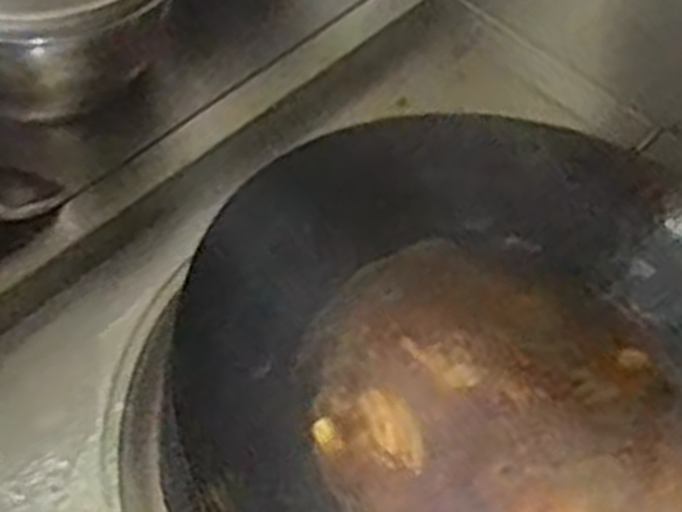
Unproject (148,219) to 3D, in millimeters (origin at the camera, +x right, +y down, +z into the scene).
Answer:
(-161, -31, 945)

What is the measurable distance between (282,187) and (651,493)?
0.324 m

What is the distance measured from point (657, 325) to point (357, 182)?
236 mm

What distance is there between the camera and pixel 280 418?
776 millimetres

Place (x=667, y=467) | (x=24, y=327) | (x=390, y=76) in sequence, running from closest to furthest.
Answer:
(x=667, y=467) < (x=24, y=327) < (x=390, y=76)

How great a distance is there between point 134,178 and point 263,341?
0.722ft

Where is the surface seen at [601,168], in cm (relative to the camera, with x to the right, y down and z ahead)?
(18.9, -6.4, 86.5)

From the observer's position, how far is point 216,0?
1025mm

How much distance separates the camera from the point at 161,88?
0.980 metres

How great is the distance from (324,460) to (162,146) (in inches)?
12.65

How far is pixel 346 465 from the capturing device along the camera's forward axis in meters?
0.776

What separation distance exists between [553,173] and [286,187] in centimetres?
20.0

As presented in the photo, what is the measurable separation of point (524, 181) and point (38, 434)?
16.08 inches

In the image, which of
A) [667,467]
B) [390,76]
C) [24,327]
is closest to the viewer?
[667,467]

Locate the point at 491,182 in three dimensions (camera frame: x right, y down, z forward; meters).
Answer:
(0.110, -0.054, 0.867)

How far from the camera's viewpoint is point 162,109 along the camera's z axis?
969 mm

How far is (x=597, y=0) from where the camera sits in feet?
3.774

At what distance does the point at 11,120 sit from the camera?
927mm

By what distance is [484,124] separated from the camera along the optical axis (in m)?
0.865

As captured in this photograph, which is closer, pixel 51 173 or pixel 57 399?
pixel 57 399

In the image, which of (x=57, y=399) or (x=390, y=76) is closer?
(x=57, y=399)

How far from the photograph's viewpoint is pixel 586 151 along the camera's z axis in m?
0.867

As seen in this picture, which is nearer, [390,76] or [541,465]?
[541,465]
